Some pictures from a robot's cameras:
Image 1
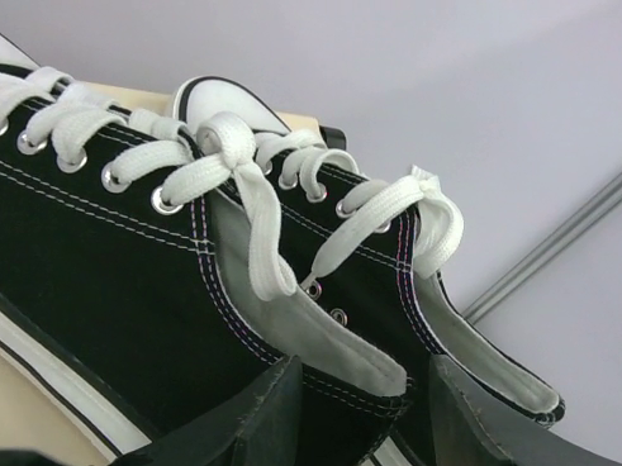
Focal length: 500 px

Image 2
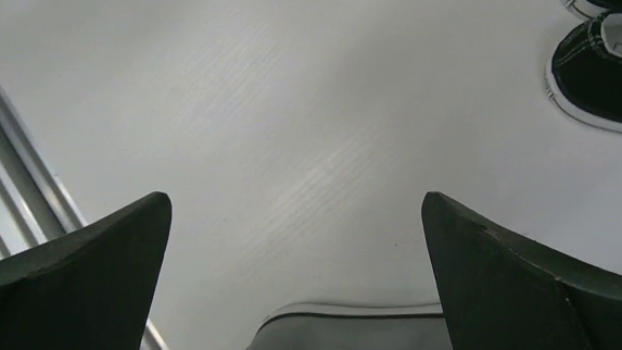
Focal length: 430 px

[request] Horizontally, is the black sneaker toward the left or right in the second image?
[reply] right
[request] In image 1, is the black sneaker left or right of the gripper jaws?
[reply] left
